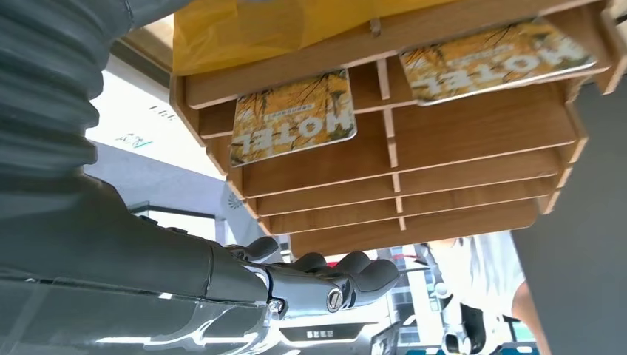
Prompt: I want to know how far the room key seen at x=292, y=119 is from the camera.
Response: 138 millimeters

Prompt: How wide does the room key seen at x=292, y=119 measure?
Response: 55 millimeters

